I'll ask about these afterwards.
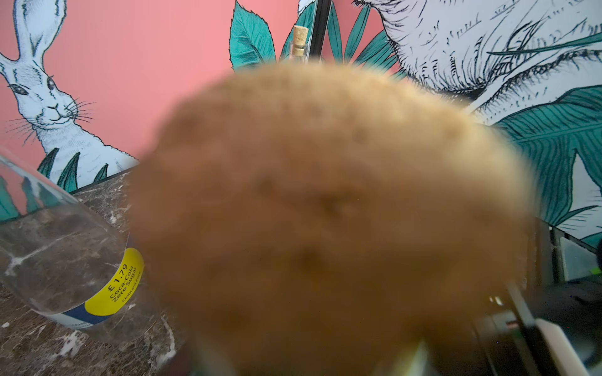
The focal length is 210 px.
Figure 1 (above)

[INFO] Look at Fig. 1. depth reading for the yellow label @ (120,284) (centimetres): 19.8
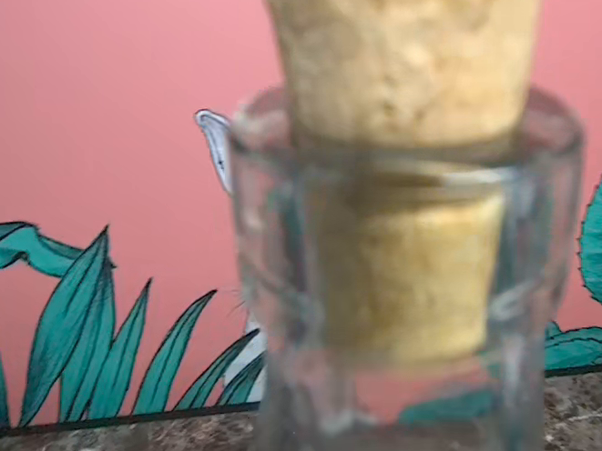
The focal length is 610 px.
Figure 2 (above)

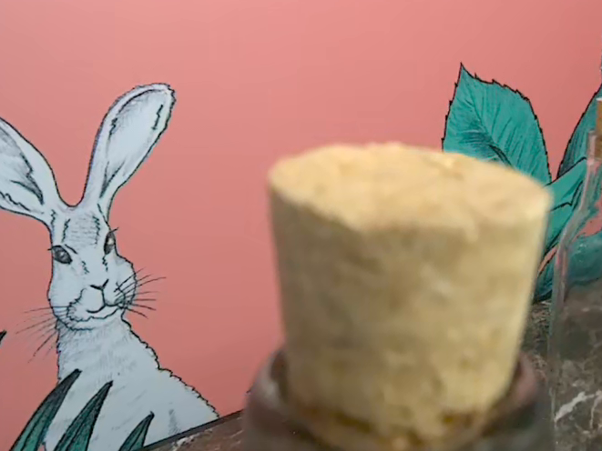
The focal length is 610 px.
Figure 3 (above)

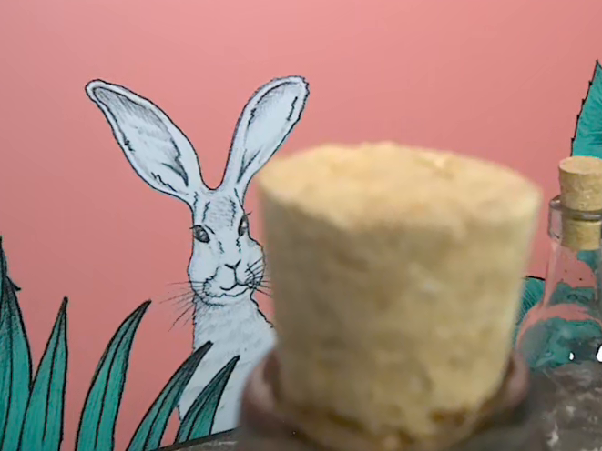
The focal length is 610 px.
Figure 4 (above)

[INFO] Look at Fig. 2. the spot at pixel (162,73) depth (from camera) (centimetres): 53.8
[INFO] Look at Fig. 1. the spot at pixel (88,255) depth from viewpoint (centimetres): 17.2
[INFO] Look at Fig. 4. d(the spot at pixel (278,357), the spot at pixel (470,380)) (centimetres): 2.0
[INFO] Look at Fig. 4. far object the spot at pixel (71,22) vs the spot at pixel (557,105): spot at pixel (557,105)
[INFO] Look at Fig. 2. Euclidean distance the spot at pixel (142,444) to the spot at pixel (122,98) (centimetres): 30.0
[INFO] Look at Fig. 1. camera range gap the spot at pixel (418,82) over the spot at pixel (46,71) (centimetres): 25.6
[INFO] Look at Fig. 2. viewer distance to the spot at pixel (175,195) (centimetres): 58.5
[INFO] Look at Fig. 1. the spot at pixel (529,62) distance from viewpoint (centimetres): 42.5
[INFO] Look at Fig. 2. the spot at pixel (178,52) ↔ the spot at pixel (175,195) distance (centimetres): 12.2
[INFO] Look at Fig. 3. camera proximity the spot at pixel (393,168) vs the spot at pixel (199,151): spot at pixel (393,168)
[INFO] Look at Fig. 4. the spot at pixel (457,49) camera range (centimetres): 52.8
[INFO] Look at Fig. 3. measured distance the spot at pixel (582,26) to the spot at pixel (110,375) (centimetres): 59.5
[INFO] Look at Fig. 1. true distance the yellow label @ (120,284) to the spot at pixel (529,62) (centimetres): 74.8
